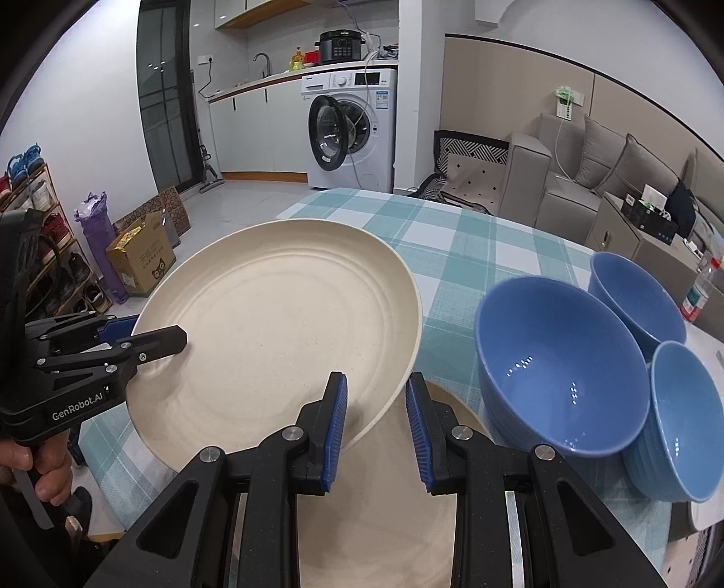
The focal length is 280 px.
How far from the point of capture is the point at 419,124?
50.61 inches

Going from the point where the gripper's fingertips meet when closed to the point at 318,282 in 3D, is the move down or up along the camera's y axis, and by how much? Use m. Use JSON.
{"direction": "up", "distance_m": 0.057}

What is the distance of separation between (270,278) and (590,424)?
0.944 feet

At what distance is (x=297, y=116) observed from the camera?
1513 mm

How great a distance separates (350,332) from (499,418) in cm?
11.3

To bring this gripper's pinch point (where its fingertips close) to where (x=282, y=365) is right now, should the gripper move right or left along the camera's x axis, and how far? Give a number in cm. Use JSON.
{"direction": "left", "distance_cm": 5.6}

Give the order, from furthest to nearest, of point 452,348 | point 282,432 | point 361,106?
point 361,106
point 452,348
point 282,432

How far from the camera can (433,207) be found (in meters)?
0.520

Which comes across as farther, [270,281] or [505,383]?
[505,383]

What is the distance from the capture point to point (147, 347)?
12.5 cm

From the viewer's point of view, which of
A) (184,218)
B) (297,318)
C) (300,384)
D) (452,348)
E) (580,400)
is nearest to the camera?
(300,384)

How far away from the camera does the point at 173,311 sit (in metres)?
0.173

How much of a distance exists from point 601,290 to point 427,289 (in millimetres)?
212

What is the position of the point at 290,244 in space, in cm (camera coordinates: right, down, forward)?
(-6.6, -5.4, 20.7)

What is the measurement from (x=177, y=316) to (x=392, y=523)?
221mm

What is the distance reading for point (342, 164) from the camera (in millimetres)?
1561

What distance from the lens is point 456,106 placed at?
1.477 m

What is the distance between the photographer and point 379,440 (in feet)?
0.658

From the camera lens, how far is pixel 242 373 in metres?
0.154

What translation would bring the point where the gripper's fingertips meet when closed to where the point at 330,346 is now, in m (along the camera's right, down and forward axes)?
(-0.027, -0.017, 0.030)

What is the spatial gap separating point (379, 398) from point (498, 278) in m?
0.302

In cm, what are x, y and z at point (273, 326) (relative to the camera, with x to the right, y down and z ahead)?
(-6.6, 0.9, 17.2)

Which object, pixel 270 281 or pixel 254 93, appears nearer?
pixel 270 281

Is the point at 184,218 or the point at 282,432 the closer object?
the point at 282,432

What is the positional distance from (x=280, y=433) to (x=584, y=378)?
26.5 cm

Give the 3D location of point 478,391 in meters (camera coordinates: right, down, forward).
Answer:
(0.097, 0.073, 0.239)

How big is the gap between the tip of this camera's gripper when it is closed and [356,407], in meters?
0.015
